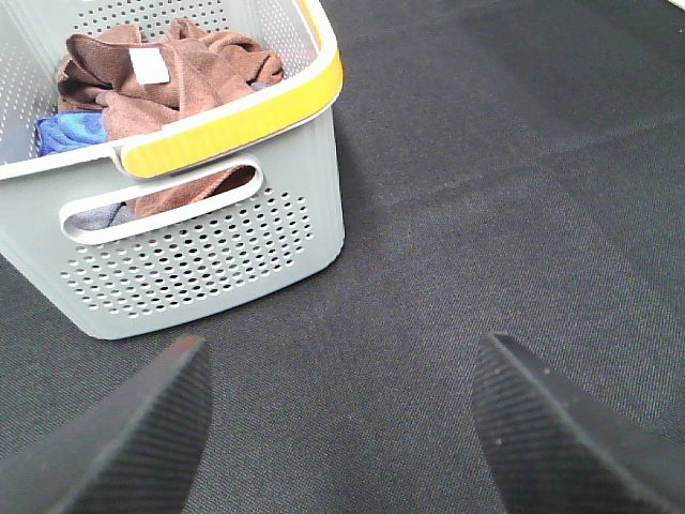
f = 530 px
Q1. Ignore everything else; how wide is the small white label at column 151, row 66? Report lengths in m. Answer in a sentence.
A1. Edge to edge, the small white label at column 151, row 66 spans 0.027 m.

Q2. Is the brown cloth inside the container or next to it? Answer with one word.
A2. Inside

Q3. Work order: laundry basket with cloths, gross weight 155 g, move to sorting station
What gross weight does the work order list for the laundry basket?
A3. 155 g

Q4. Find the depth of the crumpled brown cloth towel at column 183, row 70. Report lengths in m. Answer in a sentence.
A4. The photo places the crumpled brown cloth towel at column 183, row 70 at a depth of 0.464 m.

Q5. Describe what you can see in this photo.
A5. A light grey plastic basket with small holes and a yellow strip on its rim sits at the upper left, holding crumpled brown cloth and some blue cloth. The rest of the dark fabric surface is mostly empty. Two blurry dark gripper fingers reach in from the bottom edge.

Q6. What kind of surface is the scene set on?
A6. It is set on a flat surface of dark woven fabric.

